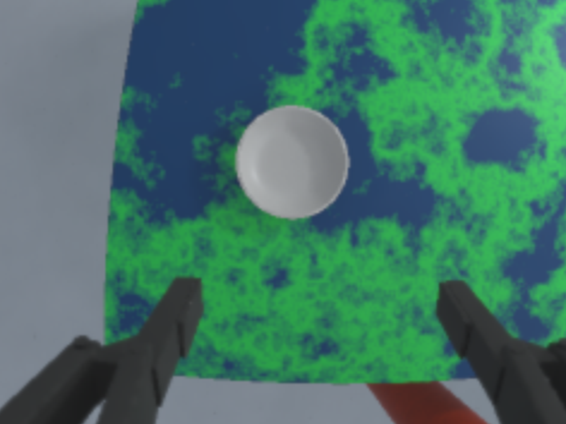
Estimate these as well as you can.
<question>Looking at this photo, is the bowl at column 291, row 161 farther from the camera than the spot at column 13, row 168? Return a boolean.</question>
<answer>False</answer>
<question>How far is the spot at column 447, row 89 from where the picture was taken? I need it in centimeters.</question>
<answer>~47.1 centimeters</answer>
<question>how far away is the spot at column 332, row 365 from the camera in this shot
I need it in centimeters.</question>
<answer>~46.9 centimeters</answer>
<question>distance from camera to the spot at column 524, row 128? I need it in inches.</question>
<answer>~18.9 inches</answer>
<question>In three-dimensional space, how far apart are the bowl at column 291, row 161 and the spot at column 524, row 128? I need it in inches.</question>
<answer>~10.3 inches</answer>
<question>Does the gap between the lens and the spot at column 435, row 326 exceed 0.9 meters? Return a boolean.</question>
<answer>False</answer>
